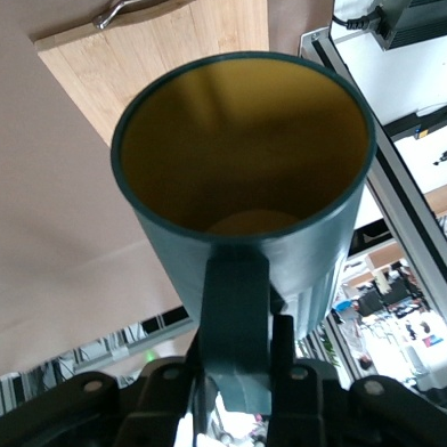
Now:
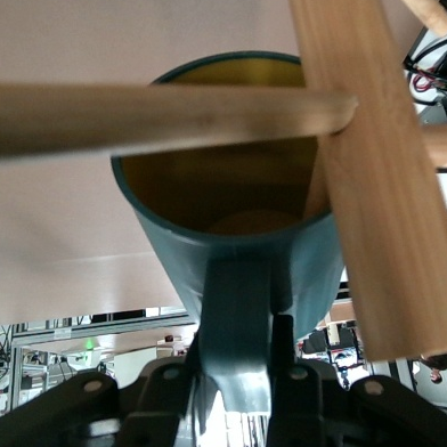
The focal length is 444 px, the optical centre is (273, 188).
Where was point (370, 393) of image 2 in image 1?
on the gripper
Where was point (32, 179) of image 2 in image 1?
[9, 168]
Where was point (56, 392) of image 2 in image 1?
on the gripper
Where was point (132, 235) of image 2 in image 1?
hidden
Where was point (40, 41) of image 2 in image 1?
out of view
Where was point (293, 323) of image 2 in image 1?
on the gripper
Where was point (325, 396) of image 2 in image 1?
on the gripper
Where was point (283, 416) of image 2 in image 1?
on the gripper
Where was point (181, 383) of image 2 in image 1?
on the gripper
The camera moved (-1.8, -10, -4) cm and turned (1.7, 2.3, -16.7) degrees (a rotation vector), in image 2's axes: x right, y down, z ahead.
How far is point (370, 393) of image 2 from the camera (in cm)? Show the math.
Same point in image 1: it moves with the camera, so can't triangulate
Depth ≈ 10.7 cm
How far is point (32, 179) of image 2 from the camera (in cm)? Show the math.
Same point in image 1: (9, 168)
Lens distortion: small
With the camera's turn undone = (9, 168) rotated by (-1.7, -2.3, 16.7) degrees = (1, 101)
Parallax in y = 101 - 179 = -78 px
Pixels from centre = 101 - 188 = -87 px
Depth = (focal length · move down - pixels from centre · move ahead) / parallax = (444 · (-10) - (-87) · (-4)) / (-78) = (-4440 - 348) / (-78) = -4788 / (-78) = 61.4 cm
